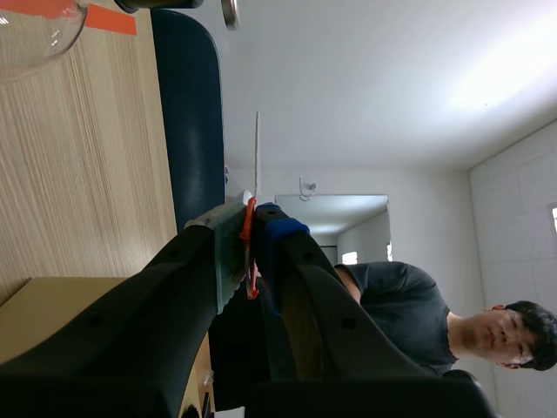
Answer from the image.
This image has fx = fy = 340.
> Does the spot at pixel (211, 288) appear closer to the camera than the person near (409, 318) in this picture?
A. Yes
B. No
A
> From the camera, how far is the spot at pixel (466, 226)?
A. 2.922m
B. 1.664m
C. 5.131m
A
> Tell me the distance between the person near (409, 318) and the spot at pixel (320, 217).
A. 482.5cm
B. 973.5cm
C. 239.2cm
C
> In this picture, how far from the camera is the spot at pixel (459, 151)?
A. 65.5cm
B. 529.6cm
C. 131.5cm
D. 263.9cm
D
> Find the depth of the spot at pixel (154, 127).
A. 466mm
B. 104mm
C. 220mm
A
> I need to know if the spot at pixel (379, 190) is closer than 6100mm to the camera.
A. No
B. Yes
B
